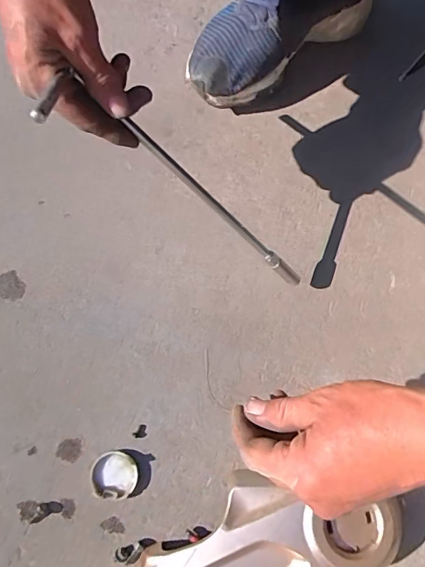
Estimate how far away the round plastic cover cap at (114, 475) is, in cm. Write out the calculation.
Edge pixels: (114, 450), (114, 500)
True size ≈ 5.1 cm
Size in pixels = 500 − 450 = 50 px
Focal length ≈ 450 px
Depth = focal length × true size / size in pixels = 450 × 5.1 / 50 = 45.9 cm
